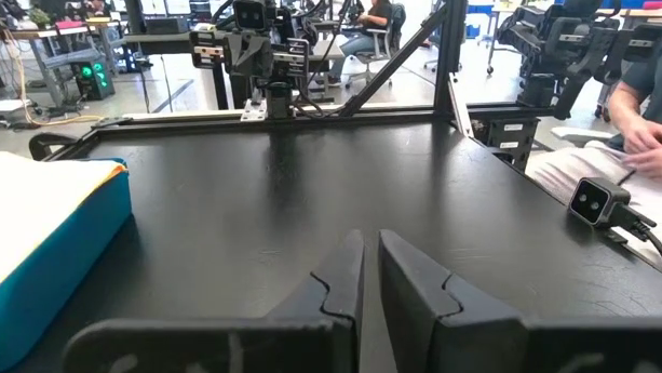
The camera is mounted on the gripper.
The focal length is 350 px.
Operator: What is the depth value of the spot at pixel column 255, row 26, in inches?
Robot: approx. 21.5 inches
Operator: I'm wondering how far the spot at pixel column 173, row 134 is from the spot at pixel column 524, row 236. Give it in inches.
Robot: approx. 26.1 inches
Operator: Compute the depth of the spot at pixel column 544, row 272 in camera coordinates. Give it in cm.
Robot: approx. 34.2 centimeters
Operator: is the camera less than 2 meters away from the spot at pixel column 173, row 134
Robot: yep
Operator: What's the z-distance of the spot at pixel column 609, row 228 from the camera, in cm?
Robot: approx. 40.3 centimeters
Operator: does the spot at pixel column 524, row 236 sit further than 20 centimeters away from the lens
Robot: yep
